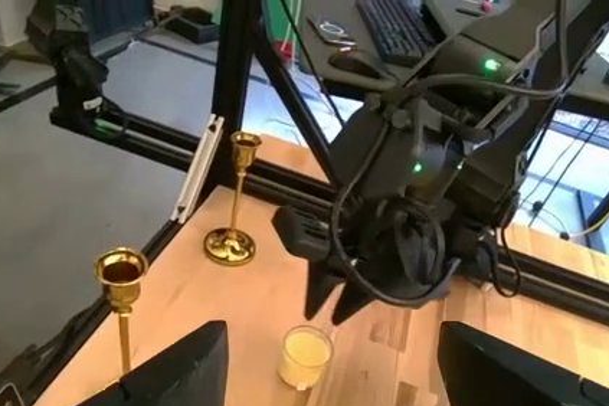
[request] Is the cup at 307,346 thinner than 0.032 m across?
[reply] no
[request] How must the cup at 307,346 translate in the camera frame (left/right, up/down, forward/back) to arrive where the brass candlestick at 229,249 is? I need it in metres.
[reply] 0.096 left, 0.100 up, 0.123 forward
